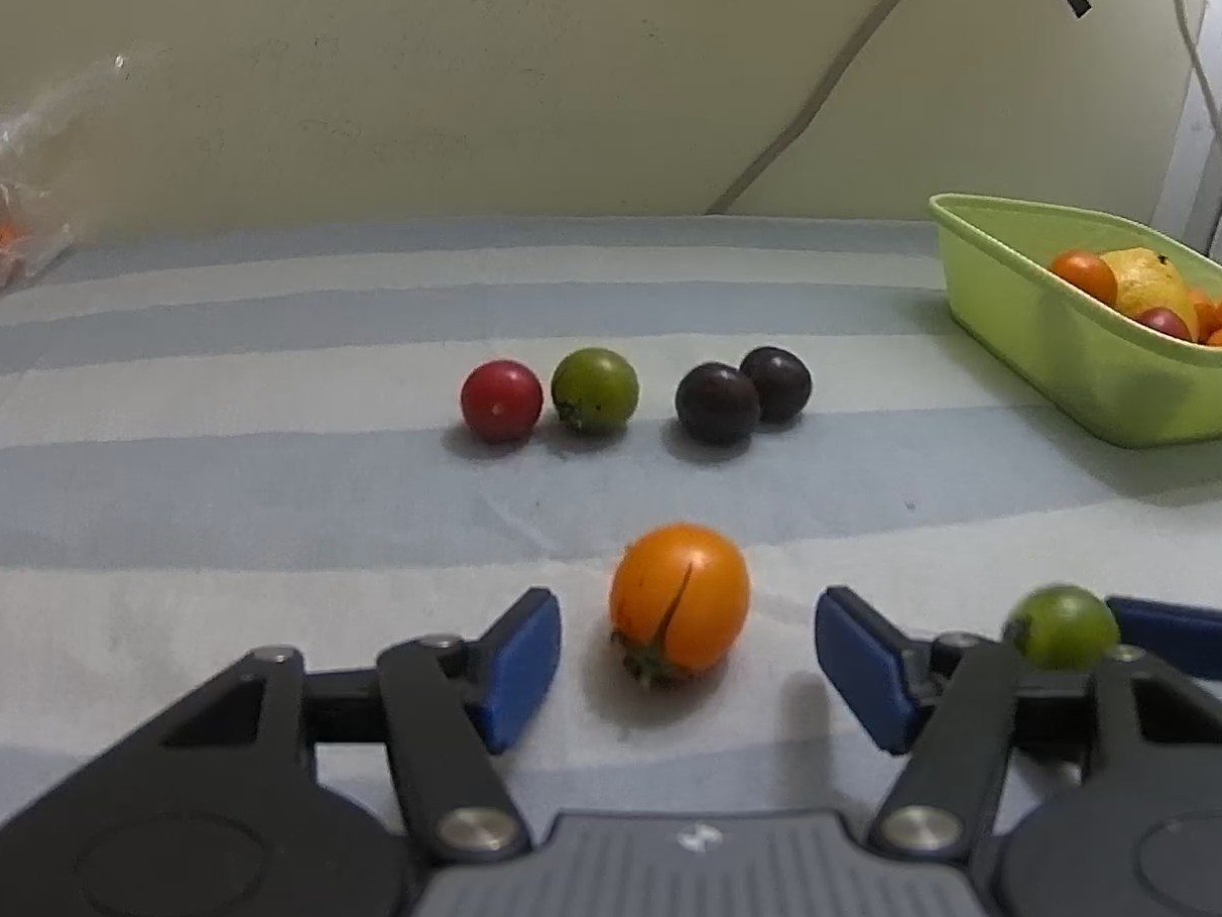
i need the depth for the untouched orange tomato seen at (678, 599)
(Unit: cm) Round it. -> 15 centimeters.
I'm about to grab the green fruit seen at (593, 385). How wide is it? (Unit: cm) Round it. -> 3 centimeters.
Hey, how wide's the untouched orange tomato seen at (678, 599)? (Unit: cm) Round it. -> 3 centimeters.
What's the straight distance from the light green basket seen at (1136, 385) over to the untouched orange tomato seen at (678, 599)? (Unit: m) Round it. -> 0.20 meters.
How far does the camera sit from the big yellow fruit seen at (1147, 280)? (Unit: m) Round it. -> 0.27 meters.
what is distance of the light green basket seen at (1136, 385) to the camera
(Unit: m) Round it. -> 0.24 meters.
